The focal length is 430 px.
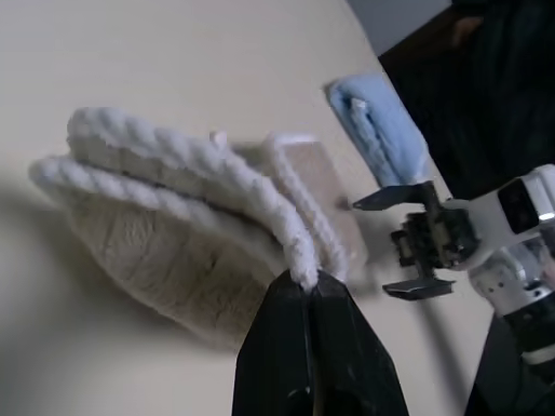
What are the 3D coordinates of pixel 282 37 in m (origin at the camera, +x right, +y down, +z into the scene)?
(0.005, -0.209, 0.536)

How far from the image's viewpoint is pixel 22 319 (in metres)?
0.180

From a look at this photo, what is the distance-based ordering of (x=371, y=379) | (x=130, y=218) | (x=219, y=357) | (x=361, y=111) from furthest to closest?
(x=361, y=111) > (x=219, y=357) > (x=130, y=218) > (x=371, y=379)

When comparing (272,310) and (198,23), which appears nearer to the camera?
(272,310)

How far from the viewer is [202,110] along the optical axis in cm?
35.1

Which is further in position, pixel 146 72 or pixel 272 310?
pixel 146 72

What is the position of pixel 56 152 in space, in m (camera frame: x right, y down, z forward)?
(-0.122, -0.030, 0.231)

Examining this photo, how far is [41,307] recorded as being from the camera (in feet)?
0.618

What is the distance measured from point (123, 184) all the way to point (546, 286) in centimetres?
38.4

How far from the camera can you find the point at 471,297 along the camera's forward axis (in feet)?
2.142

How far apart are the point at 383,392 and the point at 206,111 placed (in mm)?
311

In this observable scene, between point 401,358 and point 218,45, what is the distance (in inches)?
13.95

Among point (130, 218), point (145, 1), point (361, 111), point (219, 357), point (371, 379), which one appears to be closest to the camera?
point (371, 379)

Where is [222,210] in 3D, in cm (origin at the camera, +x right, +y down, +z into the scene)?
(-1.7, 0.1, 12.8)

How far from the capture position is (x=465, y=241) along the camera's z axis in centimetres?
35.5

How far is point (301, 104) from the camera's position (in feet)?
1.629

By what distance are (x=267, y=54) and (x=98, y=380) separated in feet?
1.285

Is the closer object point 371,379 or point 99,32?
point 371,379

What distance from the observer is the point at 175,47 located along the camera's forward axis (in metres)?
0.361

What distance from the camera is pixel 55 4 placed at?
0.918ft

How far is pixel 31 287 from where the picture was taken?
0.617 feet

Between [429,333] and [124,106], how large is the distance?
0.407 meters

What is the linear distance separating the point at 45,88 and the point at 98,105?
32 millimetres
